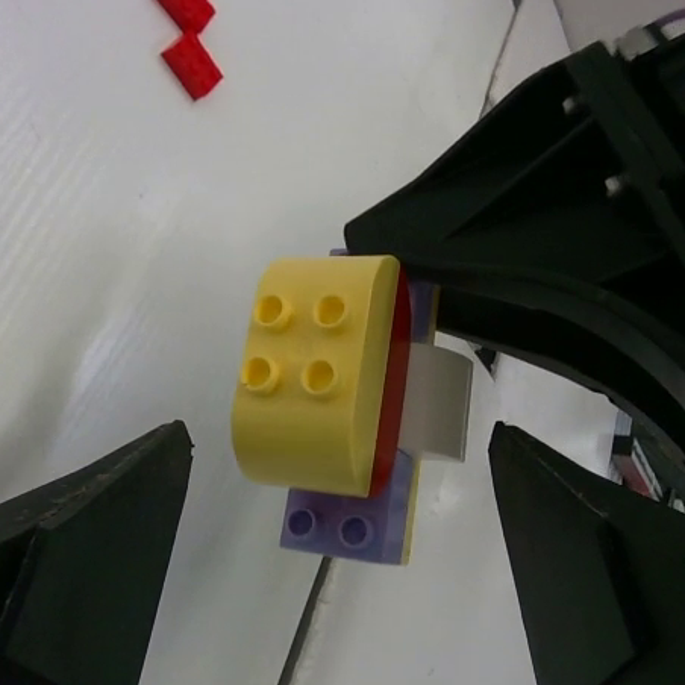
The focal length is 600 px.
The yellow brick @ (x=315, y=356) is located 2 cm from the end effector's fingertips.
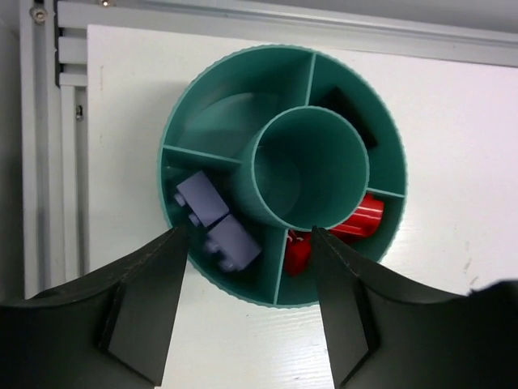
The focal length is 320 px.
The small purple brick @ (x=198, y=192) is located 6 cm from the end effector's fingertips.
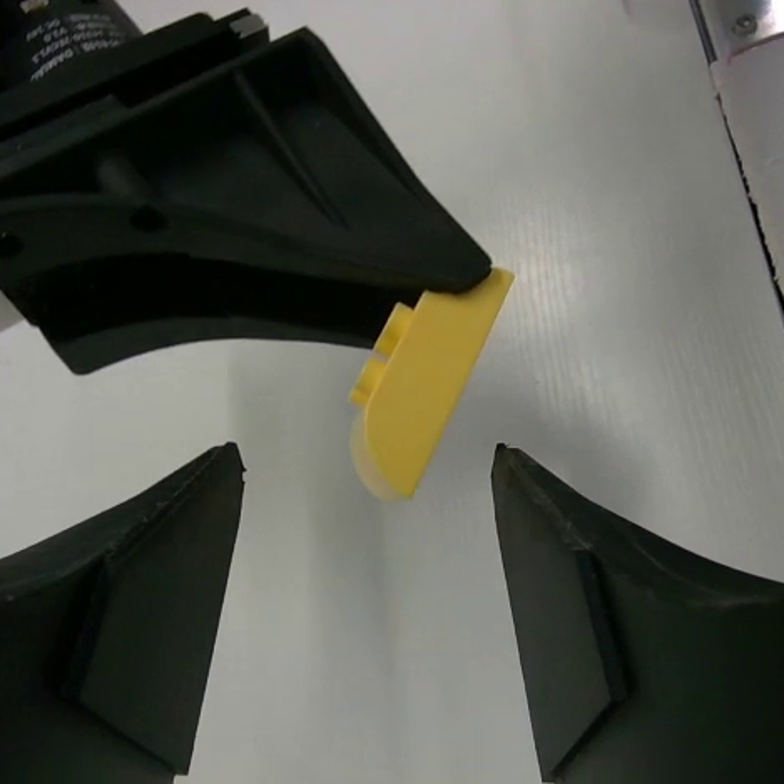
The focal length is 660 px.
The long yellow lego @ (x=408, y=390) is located 2 cm from the end effector's fingertips.
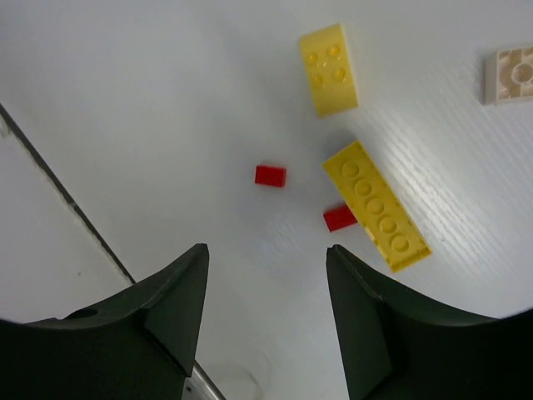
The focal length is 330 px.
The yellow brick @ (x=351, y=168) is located 11 cm from the end effector's fingertips.
